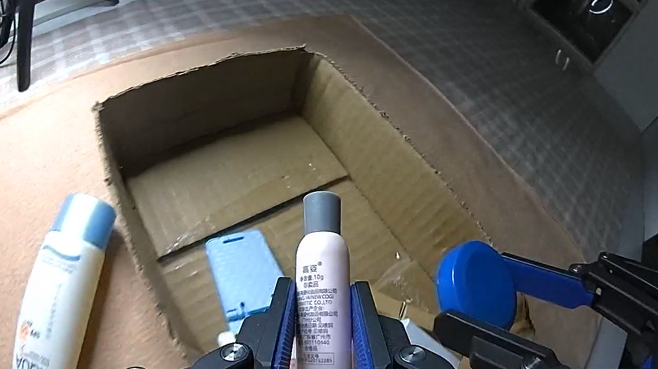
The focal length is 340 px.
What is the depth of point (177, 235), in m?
0.202
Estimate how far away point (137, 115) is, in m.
0.197
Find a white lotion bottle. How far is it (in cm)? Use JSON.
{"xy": [325, 358], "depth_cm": 10.2}
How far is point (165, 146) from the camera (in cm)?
23.2
